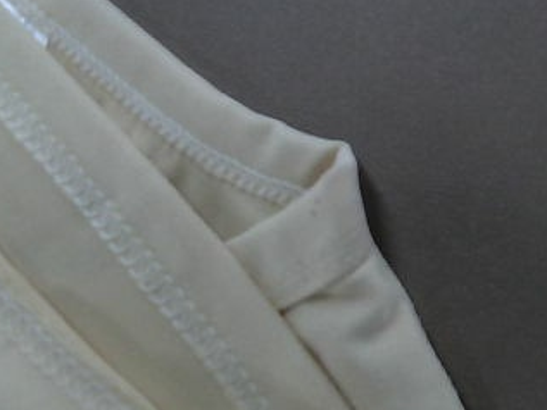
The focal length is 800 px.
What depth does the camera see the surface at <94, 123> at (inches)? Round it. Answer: 7
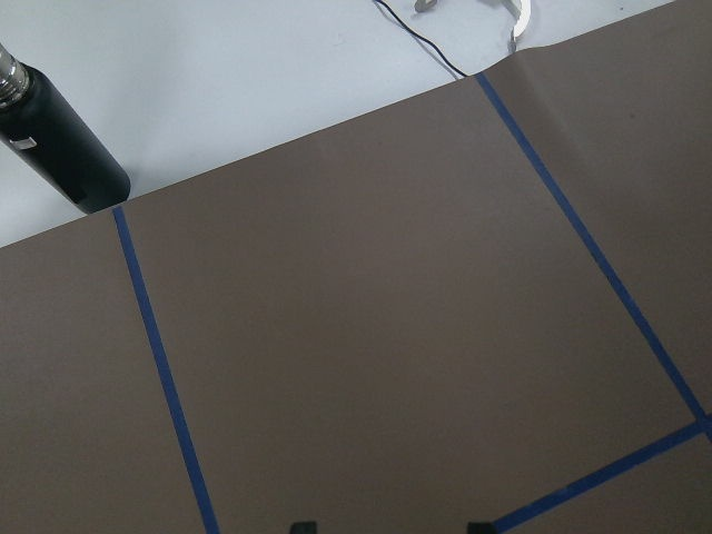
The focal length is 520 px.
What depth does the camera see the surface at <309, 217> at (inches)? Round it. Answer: 20
